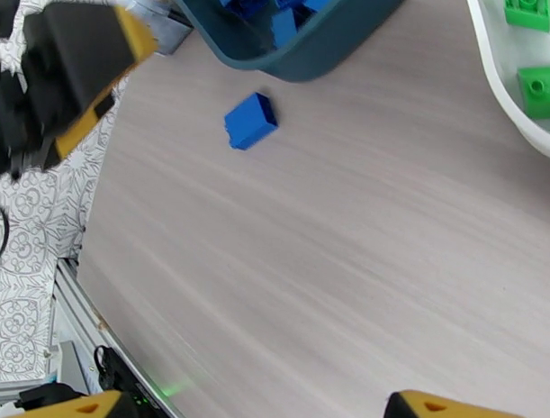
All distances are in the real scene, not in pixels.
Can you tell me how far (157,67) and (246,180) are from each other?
21.3 centimetres

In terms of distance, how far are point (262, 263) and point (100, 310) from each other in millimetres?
287

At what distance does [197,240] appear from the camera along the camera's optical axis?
341 millimetres

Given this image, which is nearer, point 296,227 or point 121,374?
point 296,227

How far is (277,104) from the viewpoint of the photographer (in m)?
0.30

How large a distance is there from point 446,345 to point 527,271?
0.07 meters

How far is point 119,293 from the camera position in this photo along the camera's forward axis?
42.3 centimetres

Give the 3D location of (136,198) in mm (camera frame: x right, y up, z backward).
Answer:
(-157, 13, -411)

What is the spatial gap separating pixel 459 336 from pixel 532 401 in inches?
2.70

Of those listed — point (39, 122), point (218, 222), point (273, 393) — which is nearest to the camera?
point (39, 122)

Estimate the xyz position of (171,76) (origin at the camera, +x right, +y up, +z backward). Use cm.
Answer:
(-11.4, 14.8, -39.3)

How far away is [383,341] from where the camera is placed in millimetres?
228

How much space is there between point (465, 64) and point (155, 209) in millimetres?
320

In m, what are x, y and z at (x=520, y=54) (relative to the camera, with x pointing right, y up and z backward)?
(0.152, 0.098, -0.180)

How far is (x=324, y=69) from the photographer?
0.846ft

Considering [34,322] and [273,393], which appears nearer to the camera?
[273,393]

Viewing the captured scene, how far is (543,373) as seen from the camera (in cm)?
16.0

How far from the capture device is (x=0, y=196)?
1.462 ft

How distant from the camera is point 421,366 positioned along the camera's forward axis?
210 millimetres

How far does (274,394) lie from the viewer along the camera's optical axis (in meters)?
0.28

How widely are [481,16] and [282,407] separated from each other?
295 mm

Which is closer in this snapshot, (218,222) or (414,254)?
(414,254)

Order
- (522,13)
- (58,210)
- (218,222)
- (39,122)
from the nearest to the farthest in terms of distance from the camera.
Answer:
(39,122) < (522,13) < (218,222) < (58,210)
